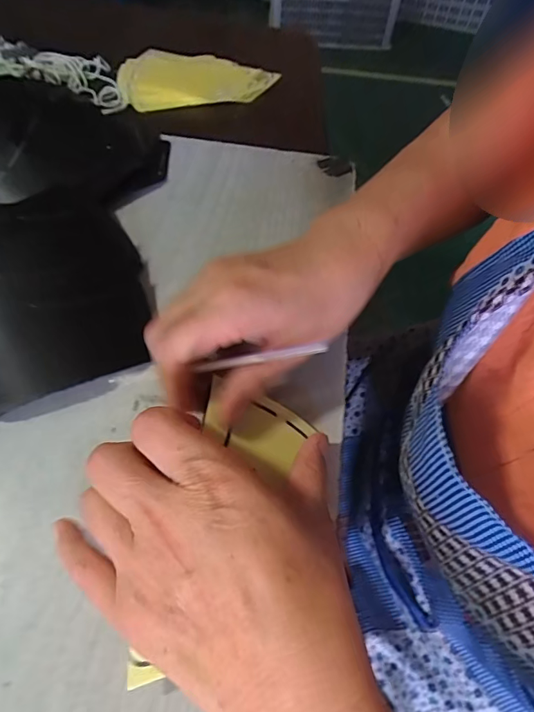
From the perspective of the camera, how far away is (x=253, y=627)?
0.521 ft

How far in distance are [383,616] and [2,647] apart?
26.8 centimetres

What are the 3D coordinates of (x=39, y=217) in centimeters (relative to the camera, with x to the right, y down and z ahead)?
(-16.0, -9.7, 31.9)

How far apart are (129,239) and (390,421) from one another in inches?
10.10

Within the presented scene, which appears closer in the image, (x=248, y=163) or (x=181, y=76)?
(x=248, y=163)

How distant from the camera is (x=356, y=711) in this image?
14.6 centimetres

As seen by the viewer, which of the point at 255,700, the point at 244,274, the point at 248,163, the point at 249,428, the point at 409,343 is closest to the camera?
the point at 255,700

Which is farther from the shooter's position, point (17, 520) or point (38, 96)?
point (38, 96)

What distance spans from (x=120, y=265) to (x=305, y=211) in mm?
156

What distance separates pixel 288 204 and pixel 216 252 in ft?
0.262

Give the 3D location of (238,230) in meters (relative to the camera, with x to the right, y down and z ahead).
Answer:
(-0.023, -0.100, 0.360)

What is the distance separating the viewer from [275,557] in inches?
6.63

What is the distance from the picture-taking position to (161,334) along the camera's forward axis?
23.4cm

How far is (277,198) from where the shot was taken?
383 millimetres

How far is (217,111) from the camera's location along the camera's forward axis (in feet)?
1.578

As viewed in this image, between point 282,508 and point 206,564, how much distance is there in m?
0.036

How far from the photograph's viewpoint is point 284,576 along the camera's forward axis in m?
0.166

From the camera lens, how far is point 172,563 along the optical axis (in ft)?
0.570

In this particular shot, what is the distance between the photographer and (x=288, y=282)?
227 mm

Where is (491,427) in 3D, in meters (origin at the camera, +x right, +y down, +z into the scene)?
(0.113, 0.036, 0.228)

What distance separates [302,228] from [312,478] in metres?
0.220

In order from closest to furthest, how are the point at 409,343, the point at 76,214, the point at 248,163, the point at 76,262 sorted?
the point at 76,262, the point at 76,214, the point at 248,163, the point at 409,343

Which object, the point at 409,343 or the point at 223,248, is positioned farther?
the point at 409,343
